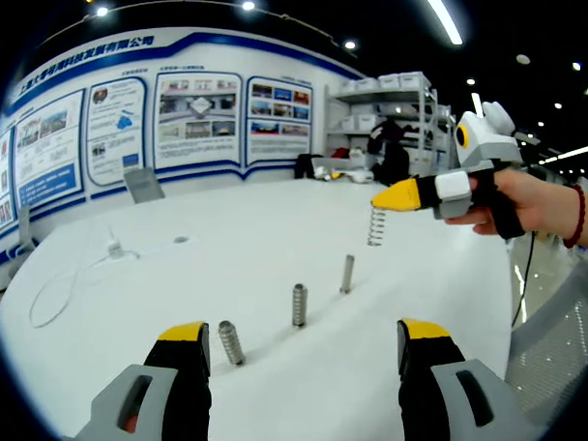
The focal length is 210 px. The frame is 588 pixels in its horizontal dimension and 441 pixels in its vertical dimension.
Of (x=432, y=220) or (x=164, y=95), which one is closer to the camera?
(x=432, y=220)

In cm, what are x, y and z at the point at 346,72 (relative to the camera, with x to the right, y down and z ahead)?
(83.9, -244.9, 264.3)

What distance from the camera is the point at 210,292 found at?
26.9 centimetres

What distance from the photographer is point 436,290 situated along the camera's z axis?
258mm

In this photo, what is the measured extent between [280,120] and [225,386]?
2593mm

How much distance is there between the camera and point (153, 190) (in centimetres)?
127.3

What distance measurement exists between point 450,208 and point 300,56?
2971mm

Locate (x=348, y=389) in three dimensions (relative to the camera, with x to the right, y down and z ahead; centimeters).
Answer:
(4.9, 15.3, 13.4)

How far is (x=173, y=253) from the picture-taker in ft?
1.21

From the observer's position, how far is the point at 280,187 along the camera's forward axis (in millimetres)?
1071

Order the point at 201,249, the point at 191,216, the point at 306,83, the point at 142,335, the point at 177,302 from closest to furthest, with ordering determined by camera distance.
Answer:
the point at 142,335, the point at 177,302, the point at 201,249, the point at 191,216, the point at 306,83

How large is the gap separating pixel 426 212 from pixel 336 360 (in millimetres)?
732

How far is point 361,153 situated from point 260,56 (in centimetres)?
175.4

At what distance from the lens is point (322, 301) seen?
0.26m

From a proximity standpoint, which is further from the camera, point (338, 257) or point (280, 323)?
point (338, 257)

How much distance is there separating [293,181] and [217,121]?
1323mm

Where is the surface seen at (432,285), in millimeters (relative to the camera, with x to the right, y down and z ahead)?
(229, 107, 270)

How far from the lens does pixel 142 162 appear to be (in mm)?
1552

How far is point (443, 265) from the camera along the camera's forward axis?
1.069 feet

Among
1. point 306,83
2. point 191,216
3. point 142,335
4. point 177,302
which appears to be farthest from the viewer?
point 306,83

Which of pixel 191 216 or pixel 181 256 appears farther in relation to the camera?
pixel 191 216

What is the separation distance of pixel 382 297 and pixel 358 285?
0.141ft

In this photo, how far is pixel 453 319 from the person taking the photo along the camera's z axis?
0.19 m
